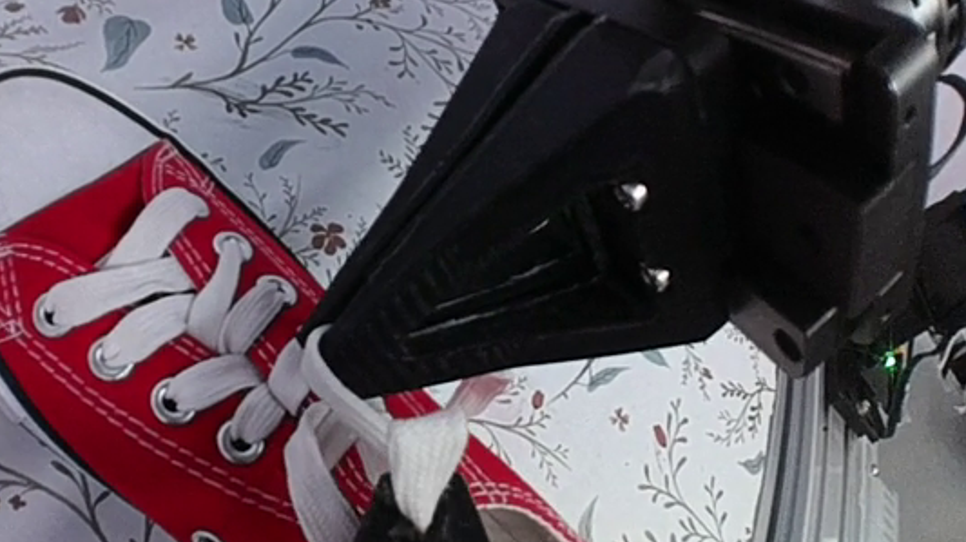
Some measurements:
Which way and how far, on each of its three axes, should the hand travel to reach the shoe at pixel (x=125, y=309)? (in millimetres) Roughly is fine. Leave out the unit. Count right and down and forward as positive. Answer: -64, -11, 35
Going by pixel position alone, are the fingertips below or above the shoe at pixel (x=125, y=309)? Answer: below
